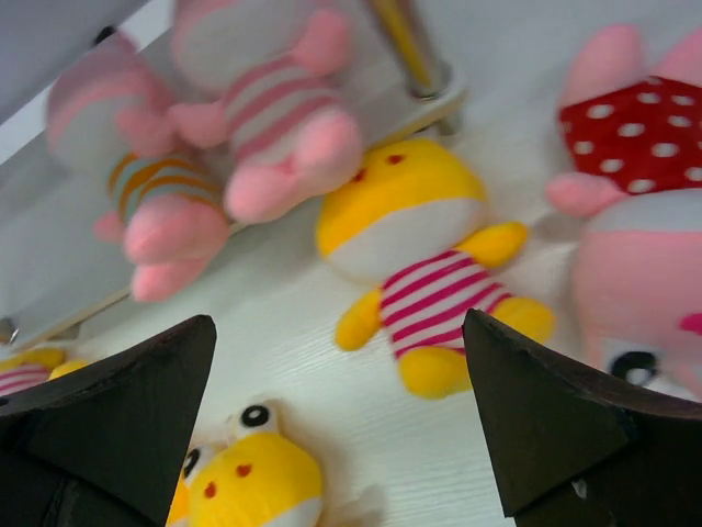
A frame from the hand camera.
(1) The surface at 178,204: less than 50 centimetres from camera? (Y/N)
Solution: Y
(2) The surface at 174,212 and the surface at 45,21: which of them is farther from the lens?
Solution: The surface at 45,21
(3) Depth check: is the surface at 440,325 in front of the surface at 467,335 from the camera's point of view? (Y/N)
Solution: N
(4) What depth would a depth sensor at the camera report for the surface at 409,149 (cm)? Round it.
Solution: Roughly 28 centimetres
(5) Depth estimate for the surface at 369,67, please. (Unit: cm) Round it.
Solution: Roughly 30 centimetres
